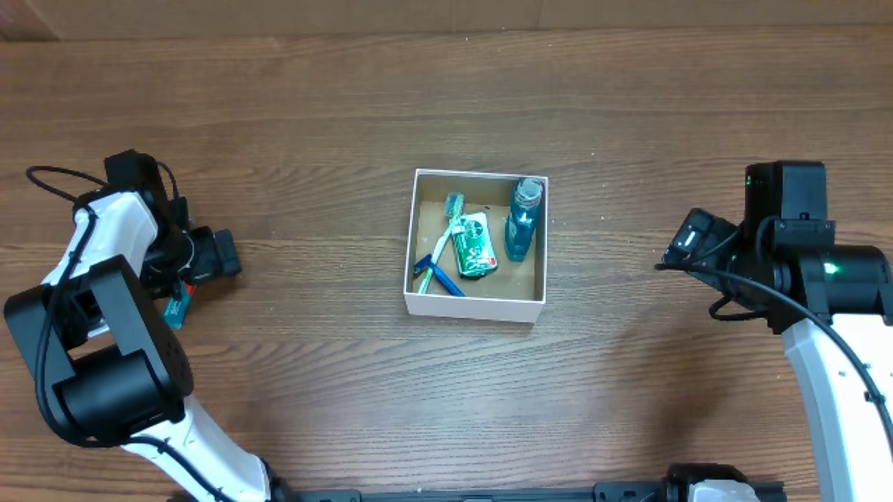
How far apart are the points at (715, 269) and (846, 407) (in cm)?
23.7
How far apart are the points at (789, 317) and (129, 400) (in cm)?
50.6
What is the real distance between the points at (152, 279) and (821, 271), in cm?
74.8
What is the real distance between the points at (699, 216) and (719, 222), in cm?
2.5
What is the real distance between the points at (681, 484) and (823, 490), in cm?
26.7
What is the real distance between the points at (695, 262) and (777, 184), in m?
0.140
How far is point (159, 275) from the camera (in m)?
0.828
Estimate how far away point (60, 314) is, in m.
0.507
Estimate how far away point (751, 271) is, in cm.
51.3
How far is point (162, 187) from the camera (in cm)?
77.9
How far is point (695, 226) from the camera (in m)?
0.671
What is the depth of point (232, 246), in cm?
86.9
